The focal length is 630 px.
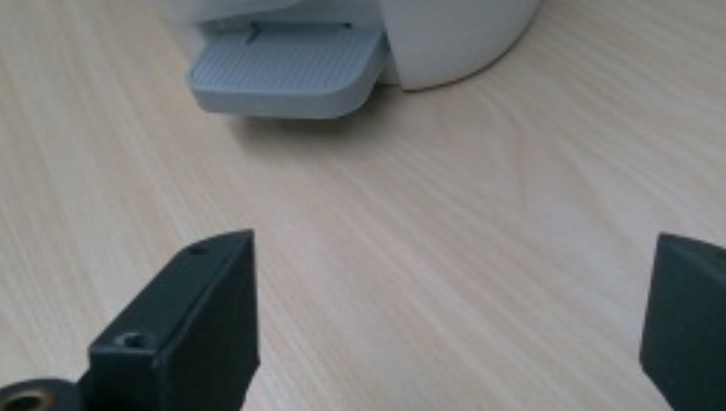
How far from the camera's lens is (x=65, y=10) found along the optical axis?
0.340m

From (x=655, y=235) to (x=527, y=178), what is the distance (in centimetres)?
4.3

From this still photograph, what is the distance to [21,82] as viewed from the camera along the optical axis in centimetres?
30.3

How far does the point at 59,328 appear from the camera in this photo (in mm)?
203

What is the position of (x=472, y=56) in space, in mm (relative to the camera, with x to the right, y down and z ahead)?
(40, -54, 227)

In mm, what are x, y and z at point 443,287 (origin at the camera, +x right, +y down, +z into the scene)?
(24, 24, 182)

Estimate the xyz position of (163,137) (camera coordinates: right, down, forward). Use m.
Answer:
(-0.079, -0.027, 0.254)

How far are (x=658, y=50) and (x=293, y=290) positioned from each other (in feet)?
0.515

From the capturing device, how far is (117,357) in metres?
0.068

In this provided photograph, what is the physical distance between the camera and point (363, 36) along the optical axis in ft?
0.719

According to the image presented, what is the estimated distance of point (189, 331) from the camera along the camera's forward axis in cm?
7.4

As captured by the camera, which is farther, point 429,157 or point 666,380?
point 429,157

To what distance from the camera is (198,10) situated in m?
0.228

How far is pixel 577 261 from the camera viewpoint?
17.8 centimetres

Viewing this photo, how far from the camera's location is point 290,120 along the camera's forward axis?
24.5 cm

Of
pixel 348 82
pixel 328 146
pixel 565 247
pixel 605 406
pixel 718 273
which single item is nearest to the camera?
pixel 718 273

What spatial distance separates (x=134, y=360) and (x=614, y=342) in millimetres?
131

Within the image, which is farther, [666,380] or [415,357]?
[415,357]

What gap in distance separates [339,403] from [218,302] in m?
0.092

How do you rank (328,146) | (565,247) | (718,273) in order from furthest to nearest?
(328,146) → (565,247) → (718,273)

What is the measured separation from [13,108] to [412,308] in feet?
0.712

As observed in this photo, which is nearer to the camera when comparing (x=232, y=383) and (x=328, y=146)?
(x=232, y=383)

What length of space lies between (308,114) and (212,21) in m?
0.063
